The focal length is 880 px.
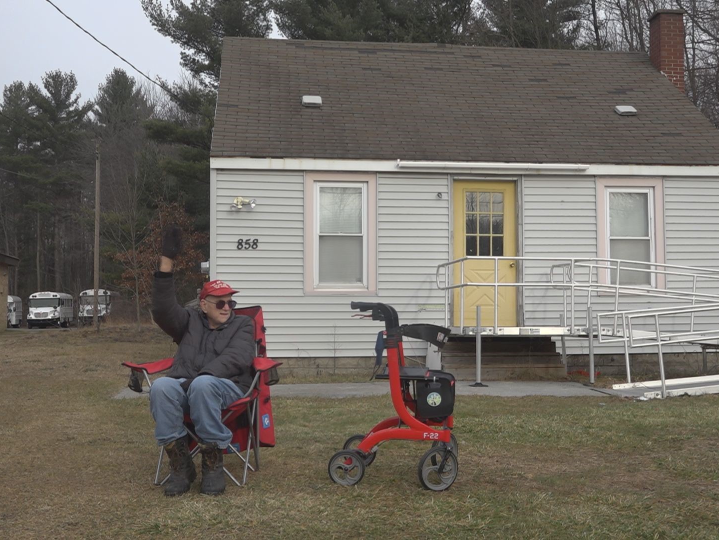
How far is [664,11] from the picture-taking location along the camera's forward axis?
51.5 ft

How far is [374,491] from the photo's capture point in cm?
517

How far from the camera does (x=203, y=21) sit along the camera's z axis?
1164 inches

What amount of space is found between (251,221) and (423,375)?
752 cm

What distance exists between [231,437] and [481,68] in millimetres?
11856

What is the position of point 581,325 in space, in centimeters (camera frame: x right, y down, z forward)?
(318, 80, 1249)

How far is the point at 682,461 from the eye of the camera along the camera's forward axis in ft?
18.8

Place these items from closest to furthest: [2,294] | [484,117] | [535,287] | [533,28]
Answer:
1. [535,287]
2. [484,117]
3. [533,28]
4. [2,294]

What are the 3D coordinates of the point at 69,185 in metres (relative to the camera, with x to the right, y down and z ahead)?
(-15.51, -4.50, 48.06)

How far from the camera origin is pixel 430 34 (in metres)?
28.6

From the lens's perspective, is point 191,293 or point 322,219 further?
point 191,293

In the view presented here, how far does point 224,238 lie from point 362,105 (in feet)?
10.9

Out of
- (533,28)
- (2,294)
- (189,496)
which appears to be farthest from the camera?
(2,294)

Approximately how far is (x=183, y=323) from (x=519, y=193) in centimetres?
805

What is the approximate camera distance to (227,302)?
19.0 ft

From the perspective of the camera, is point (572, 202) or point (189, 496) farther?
point (572, 202)

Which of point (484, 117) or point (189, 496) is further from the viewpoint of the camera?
point (484, 117)

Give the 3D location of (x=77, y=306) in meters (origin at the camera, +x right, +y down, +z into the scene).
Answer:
(-15.09, 1.96, 48.04)

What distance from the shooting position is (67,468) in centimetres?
609

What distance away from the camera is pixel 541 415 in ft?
25.9

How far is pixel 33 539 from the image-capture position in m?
4.45

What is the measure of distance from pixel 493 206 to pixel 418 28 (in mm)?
16883

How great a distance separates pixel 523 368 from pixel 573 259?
171cm
